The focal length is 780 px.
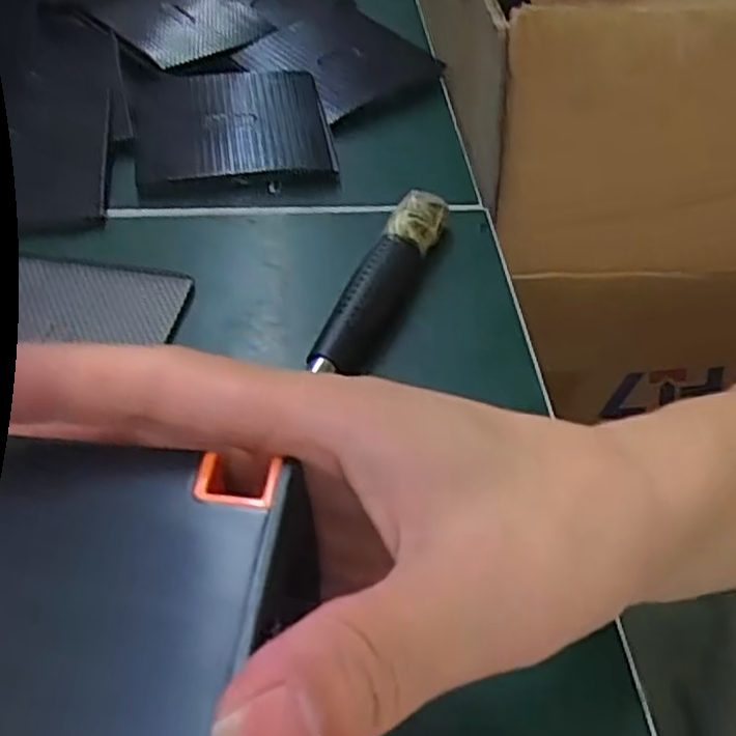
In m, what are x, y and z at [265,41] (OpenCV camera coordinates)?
(-0.066, -0.210, 0.503)

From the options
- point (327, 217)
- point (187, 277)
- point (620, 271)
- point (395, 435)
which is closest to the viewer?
point (395, 435)

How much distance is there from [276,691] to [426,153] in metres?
0.383

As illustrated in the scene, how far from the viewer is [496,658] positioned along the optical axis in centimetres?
14.8

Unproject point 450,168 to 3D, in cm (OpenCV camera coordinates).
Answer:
(4.9, -11.7, 46.0)

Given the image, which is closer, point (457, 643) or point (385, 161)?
point (457, 643)

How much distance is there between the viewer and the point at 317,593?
7.14 inches

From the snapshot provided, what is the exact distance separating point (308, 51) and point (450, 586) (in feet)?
1.384

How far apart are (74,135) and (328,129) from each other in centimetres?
17.5

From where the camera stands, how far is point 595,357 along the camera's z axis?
0.530m

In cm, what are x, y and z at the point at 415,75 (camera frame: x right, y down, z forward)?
(3.1, -19.3, 51.4)

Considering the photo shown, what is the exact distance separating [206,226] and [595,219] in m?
0.233

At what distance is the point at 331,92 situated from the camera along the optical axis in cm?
48.3

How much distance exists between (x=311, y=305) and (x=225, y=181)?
98mm

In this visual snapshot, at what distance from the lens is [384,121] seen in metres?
0.485

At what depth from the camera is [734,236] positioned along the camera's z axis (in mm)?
504

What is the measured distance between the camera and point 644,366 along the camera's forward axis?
0.547 meters

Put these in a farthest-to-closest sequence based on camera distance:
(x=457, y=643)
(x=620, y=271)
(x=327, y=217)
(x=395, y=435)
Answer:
(x=620, y=271), (x=327, y=217), (x=395, y=435), (x=457, y=643)

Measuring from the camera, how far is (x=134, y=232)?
40.2 centimetres

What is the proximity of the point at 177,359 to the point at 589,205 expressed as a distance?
0.364 meters

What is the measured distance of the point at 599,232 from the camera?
479 mm

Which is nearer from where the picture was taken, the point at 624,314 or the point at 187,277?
the point at 187,277

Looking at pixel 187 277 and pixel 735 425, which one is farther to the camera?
pixel 187 277
